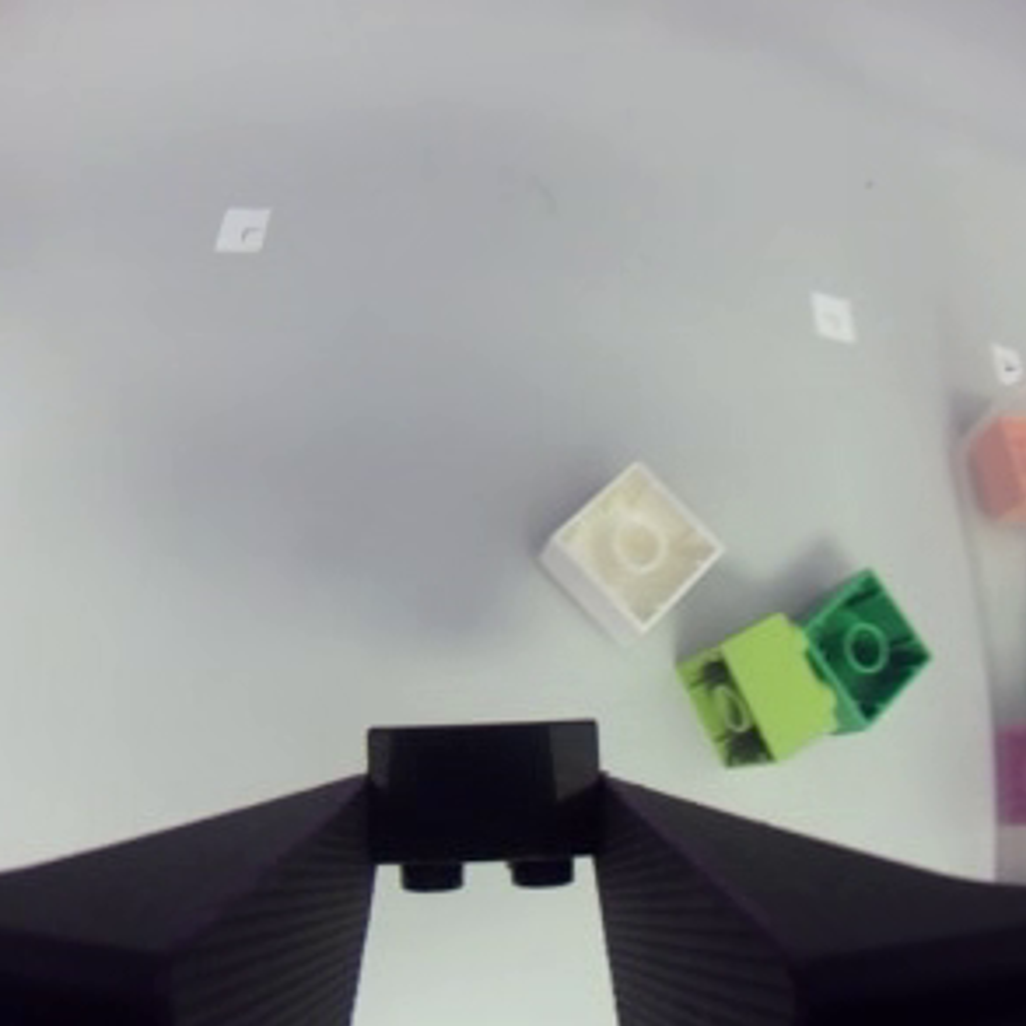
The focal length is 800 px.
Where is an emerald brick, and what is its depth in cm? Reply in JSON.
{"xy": [873, 646], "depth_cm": 19.6}
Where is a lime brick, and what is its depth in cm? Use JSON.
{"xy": [768, 688], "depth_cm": 17.6}
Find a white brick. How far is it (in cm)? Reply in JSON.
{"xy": [632, 548], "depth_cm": 19.1}
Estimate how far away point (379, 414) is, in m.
0.216
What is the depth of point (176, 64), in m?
0.247
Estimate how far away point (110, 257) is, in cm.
21.9
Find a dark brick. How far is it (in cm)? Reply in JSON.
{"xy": [488, 800], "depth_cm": 10.0}
